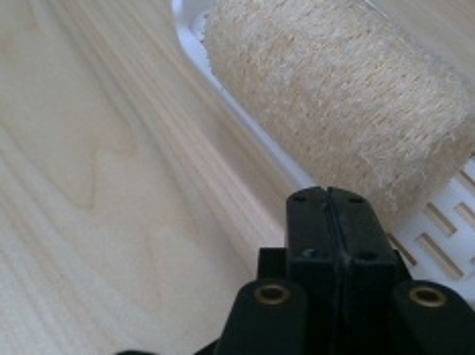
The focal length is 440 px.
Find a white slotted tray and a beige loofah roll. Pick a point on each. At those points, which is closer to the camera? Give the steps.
White slotted tray: at (461, 240), depth ≈ 14.0 cm
Beige loofah roll: at (362, 104), depth ≈ 9.8 cm
Compare the depths: 9.8 < 14.0
Closer to the camera: beige loofah roll
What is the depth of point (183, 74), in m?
0.170
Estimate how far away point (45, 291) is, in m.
0.132
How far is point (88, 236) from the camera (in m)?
0.140
